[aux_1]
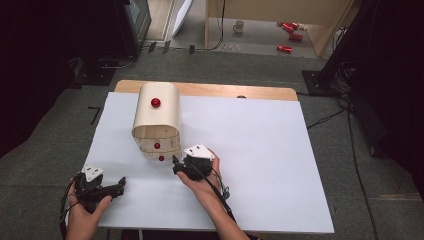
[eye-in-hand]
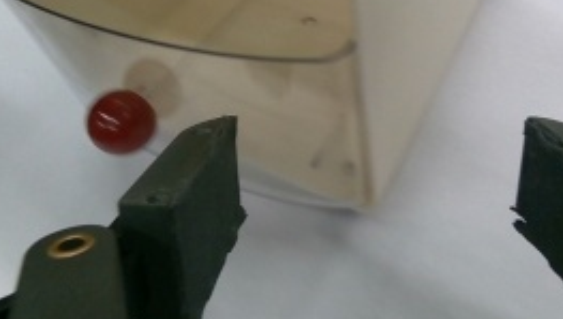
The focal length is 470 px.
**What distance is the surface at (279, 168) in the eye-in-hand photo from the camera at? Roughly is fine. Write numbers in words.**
seven inches

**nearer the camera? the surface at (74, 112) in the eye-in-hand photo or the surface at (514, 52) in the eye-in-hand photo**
the surface at (514, 52) in the eye-in-hand photo

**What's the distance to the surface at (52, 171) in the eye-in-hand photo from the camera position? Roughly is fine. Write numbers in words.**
eight inches

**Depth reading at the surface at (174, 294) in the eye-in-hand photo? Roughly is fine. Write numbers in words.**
three inches

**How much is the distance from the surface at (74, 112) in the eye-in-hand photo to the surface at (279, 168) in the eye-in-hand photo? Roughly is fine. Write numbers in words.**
four inches

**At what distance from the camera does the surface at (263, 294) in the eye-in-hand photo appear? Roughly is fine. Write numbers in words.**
six inches

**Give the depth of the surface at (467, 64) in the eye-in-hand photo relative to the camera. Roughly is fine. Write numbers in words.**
seven inches

